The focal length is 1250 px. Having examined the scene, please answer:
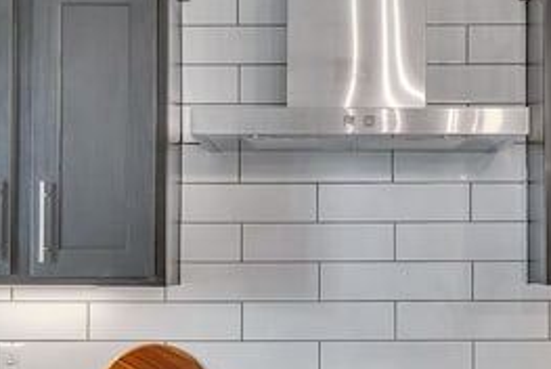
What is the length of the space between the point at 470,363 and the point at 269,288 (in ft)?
1.88

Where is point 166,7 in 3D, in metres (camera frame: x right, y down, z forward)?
(-0.26, -0.43, 3.07)

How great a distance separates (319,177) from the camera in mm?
3349

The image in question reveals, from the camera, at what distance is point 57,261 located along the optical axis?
9.91ft

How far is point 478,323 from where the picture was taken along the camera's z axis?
10.9 feet

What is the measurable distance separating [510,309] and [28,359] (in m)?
1.29

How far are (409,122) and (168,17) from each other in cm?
66

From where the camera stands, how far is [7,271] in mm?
3025

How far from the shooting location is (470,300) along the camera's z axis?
3316 mm

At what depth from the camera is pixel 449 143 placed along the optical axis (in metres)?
3.14

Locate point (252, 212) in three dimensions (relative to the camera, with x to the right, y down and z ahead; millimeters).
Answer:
(-61, 76, 3351)

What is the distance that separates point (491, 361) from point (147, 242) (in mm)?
988

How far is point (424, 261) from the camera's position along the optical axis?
3326 mm

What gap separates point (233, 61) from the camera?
11.0ft

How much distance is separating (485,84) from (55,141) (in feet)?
3.74

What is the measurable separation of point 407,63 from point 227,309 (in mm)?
818

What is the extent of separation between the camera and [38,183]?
303cm

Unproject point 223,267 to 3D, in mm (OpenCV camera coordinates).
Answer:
(-139, 222, 3350)
